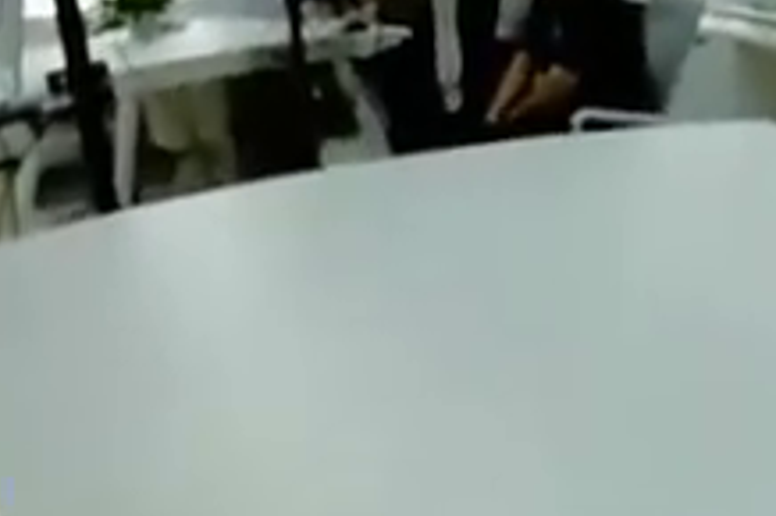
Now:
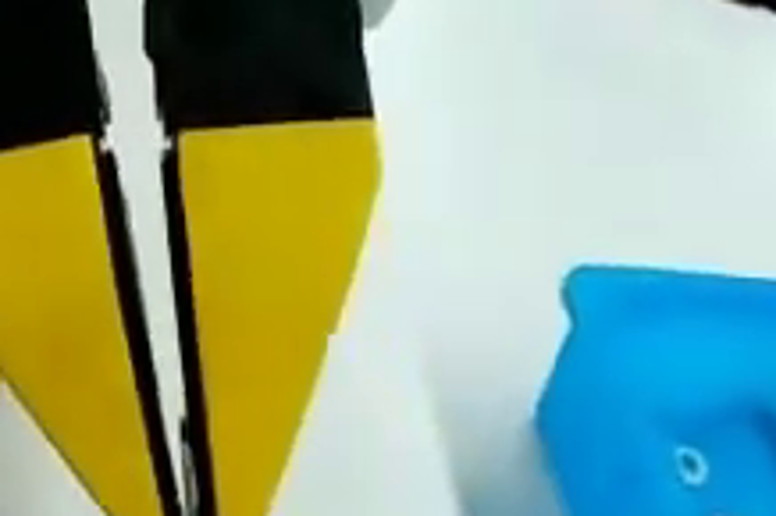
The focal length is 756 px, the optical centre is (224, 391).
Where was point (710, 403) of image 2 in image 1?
out of view
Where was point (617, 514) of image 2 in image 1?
out of view
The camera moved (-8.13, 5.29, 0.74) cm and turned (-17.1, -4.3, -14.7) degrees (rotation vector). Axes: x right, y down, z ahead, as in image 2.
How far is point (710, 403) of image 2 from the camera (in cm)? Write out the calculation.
Match in image 1: out of view, so can't triangulate
Depth by eye ≈ 21.9 cm
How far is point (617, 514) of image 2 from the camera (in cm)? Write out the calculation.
Match in image 1: out of view, so can't triangulate
Depth by eye ≈ 16.6 cm
